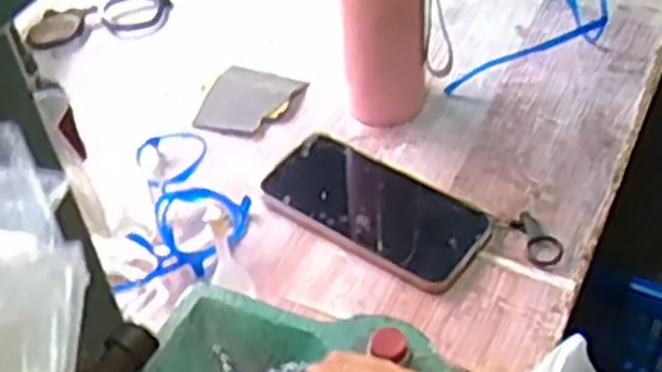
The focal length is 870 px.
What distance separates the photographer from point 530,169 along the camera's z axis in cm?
64.4

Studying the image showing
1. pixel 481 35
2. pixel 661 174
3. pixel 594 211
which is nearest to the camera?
pixel 594 211

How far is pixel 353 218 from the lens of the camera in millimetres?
608

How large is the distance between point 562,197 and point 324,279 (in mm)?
183

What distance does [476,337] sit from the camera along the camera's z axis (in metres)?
0.544

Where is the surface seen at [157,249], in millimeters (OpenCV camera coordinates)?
(-115, 43, 591)

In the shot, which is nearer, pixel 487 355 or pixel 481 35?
pixel 487 355

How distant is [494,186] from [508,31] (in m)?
0.198

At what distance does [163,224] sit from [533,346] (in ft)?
0.849

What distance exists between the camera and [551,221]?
23.92 inches

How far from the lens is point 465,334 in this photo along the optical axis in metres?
0.546

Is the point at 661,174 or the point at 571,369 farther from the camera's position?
the point at 661,174

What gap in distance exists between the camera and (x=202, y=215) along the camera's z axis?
620 mm

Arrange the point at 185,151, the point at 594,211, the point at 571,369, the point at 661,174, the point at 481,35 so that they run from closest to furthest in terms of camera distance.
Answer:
the point at 571,369 < the point at 594,211 < the point at 185,151 < the point at 481,35 < the point at 661,174

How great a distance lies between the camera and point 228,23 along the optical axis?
133.1 centimetres

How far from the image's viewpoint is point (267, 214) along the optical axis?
62.5 centimetres

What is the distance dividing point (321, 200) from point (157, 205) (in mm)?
113

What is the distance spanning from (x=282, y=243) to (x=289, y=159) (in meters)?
0.070

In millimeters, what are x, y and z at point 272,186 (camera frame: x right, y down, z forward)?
(-42, 1, 632)

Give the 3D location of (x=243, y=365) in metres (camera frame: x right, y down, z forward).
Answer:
(-0.047, 0.097, 0.474)

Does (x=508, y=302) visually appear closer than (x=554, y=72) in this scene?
Yes

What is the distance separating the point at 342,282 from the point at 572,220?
0.169 meters

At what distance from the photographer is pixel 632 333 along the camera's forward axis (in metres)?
1.047
